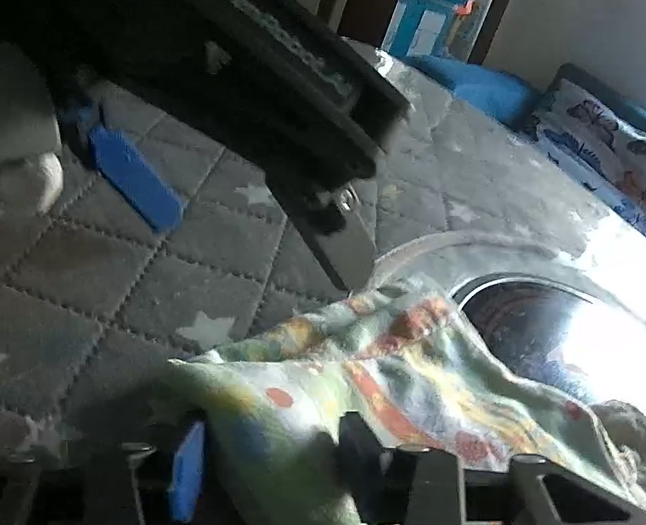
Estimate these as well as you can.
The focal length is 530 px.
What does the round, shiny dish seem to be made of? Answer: It looks like polished metal, judging by its bright reflections.
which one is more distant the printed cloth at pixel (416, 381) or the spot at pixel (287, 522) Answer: The printed cloth at pixel (416, 381).
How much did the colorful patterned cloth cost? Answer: Can't tell from the photo.
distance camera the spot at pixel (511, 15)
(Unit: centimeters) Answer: 197.9 centimetres.
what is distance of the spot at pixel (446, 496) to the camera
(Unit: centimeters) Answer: 7.7 centimetres.
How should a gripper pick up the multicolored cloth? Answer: Pinch a raised fold of the fabric gently and lift it slowly so it doesn't snag.
